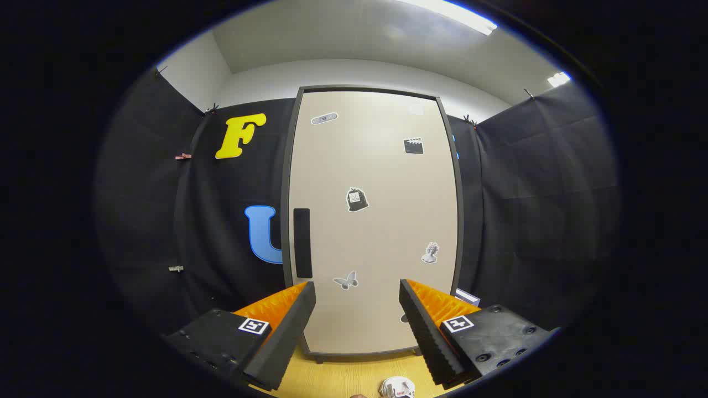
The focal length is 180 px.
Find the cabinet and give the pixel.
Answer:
[373, 221]

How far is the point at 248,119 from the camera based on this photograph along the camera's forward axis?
2.541 feet

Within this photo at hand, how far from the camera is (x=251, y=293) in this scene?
2.258ft

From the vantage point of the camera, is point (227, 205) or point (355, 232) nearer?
point (355, 232)

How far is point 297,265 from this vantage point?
31.3 cm

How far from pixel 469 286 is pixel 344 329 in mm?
998

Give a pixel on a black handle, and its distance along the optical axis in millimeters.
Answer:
(301, 243), 318 millimeters

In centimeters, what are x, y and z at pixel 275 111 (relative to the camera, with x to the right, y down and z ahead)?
(-46.6, -60.8, 80.4)

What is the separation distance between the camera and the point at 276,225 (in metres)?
0.751

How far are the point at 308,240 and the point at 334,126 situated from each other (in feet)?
0.883

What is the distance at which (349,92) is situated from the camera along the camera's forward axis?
0.365 m

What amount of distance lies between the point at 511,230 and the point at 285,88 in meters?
1.697

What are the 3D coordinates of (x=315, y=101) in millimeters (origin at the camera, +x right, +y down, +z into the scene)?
(-102, -285, 354)

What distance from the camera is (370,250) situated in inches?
12.88

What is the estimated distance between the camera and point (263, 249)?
0.728 meters

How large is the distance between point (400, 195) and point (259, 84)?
50.88 inches

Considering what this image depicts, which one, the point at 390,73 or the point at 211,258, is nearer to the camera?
the point at 211,258

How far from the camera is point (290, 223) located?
0.323 metres

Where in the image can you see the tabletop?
[343,376]

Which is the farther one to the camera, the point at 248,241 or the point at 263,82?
the point at 263,82
